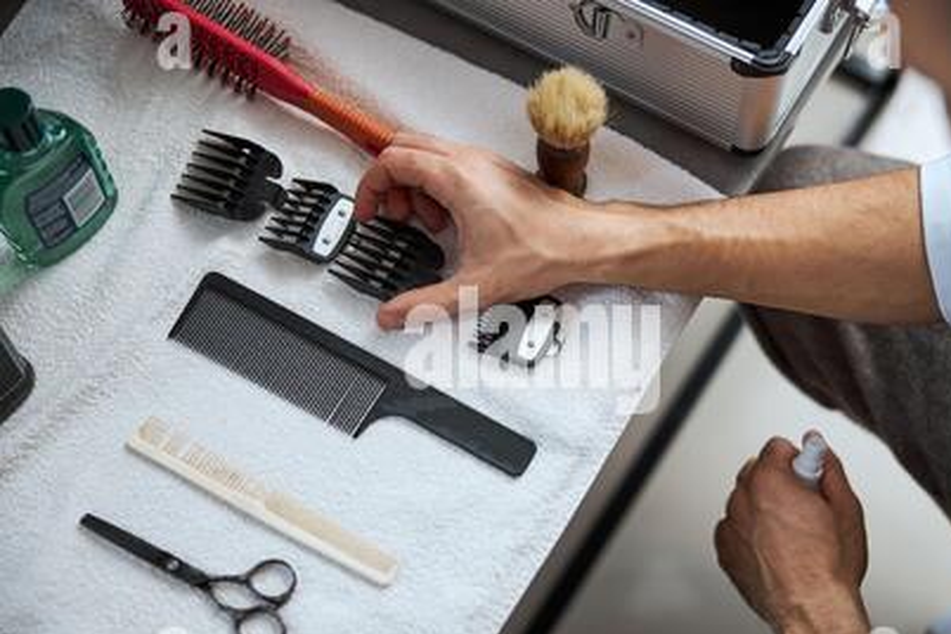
The range from the camera to the fine tooth comb at pixel x=332, y=374 is 1.3 m.
When sizing up the fine tooth comb at pixel x=332, y=374 and the white plastic comb at pixel x=261, y=502, the larger one is the fine tooth comb.
